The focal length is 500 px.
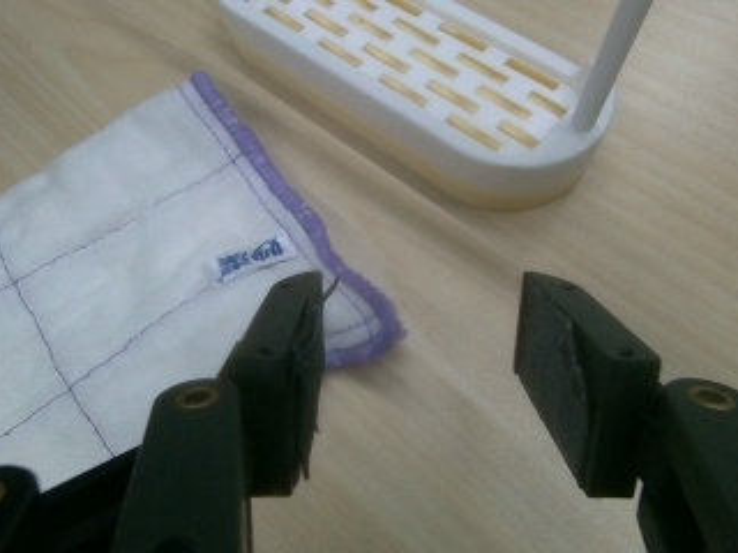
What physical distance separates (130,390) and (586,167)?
0.546 ft

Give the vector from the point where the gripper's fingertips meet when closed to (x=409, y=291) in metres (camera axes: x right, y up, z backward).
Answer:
(0.003, 0.004, -0.051)

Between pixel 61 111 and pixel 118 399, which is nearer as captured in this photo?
pixel 118 399

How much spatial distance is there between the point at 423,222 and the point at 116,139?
126 millimetres

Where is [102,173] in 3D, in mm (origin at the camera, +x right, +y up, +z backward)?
(-102, 39, -191)

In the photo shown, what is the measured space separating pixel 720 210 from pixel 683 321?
4.5 cm

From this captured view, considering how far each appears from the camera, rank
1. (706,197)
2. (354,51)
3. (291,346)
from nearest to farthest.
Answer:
(291,346) < (706,197) < (354,51)

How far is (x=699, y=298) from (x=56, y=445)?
0.668 feet

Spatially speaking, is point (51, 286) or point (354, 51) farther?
point (354, 51)

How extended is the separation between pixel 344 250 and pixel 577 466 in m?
0.11

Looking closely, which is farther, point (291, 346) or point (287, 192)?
point (287, 192)

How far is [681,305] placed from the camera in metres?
0.16

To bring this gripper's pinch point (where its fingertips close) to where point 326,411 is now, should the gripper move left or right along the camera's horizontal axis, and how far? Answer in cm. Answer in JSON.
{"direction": "left", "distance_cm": 2.3}

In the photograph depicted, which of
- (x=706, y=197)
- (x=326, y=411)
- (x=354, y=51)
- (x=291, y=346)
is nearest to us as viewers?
(x=291, y=346)

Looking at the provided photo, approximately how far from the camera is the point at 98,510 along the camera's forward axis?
0.06 m

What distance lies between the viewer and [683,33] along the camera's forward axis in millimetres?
203

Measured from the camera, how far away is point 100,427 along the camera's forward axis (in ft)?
0.50

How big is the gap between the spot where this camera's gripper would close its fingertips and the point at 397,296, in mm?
51

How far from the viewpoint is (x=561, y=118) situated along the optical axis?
0.516ft

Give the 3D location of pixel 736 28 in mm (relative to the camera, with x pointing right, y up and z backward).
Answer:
(151, 102, -202)

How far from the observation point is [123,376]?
158 mm

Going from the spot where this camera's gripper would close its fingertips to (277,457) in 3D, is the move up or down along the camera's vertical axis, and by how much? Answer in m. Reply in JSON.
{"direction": "down", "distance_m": 0.018}

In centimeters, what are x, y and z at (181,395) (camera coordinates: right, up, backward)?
(-2.5, -1.6, -6.7)

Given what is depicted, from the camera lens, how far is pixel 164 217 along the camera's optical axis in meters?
0.18

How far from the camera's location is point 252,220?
0.18 meters

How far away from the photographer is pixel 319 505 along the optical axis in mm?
139

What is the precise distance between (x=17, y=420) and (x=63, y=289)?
0.04 metres
